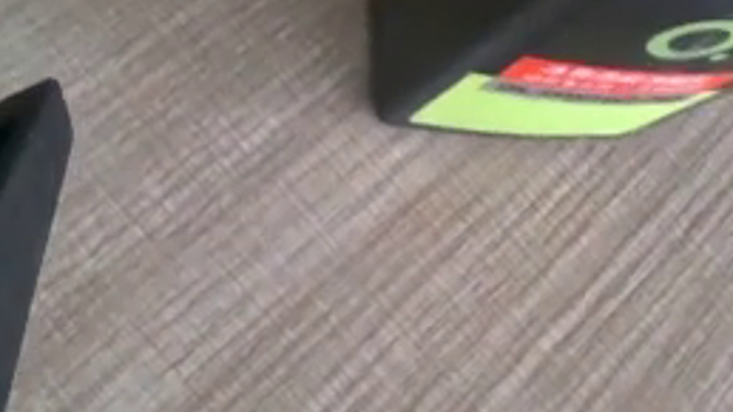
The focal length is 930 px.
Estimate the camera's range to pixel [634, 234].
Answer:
Roughly 212 millimetres.
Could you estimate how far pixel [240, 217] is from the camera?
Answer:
Roughly 185 millimetres.
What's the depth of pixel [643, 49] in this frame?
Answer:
Roughly 148 millimetres.
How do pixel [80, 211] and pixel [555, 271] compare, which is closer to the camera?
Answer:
Pixel [80, 211].
